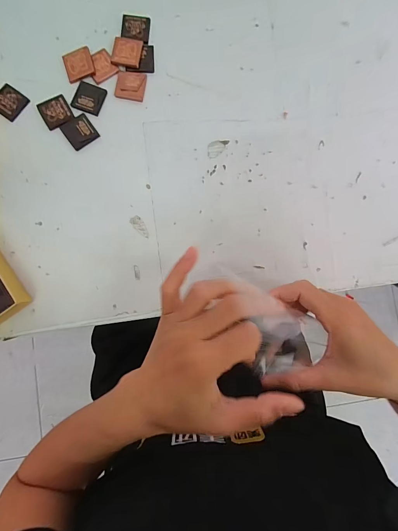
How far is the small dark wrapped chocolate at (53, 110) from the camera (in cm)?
33.0
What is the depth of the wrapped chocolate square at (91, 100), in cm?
33.4
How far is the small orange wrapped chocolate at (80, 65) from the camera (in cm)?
33.4
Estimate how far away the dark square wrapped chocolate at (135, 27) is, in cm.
34.6
